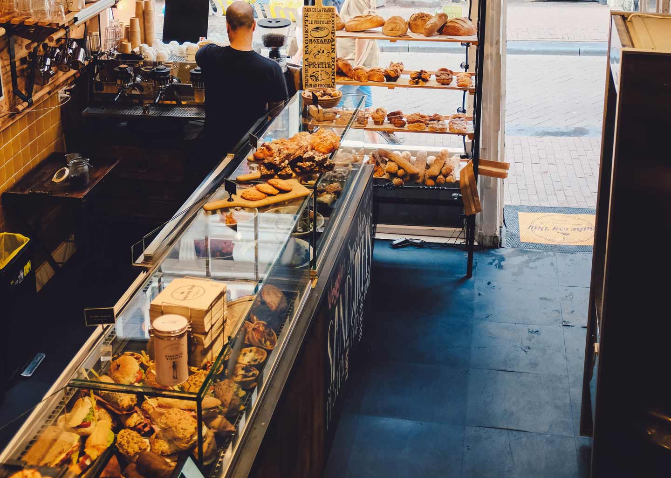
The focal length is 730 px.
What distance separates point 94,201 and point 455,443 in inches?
118

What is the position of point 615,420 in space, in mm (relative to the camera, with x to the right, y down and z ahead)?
(1025, 663, 2678)

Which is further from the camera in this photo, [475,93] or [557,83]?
[557,83]

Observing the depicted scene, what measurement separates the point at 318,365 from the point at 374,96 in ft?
20.5

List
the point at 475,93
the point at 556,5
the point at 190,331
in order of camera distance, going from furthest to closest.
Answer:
1. the point at 556,5
2. the point at 475,93
3. the point at 190,331

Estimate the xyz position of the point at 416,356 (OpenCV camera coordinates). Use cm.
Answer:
(49, 70, 439)

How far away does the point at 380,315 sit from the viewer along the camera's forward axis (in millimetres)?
4828

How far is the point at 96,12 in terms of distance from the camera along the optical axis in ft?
16.8

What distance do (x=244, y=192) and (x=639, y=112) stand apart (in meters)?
1.48

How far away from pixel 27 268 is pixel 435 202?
281 cm

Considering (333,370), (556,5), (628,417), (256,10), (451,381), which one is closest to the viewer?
(628,417)

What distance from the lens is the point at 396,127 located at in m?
5.30

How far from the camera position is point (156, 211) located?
19.1 ft

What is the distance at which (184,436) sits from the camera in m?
1.89

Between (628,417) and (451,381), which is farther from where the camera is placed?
(451,381)

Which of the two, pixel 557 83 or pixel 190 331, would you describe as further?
pixel 557 83

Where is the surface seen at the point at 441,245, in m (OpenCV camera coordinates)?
(0.85, 0.05, 5.87)

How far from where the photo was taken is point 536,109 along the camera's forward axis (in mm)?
9258

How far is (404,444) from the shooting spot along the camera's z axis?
3.64 meters

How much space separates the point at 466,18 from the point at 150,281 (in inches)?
139

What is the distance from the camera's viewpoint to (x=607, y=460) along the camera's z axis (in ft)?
9.03

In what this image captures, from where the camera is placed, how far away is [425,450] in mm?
3602

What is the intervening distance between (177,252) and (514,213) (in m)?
4.39
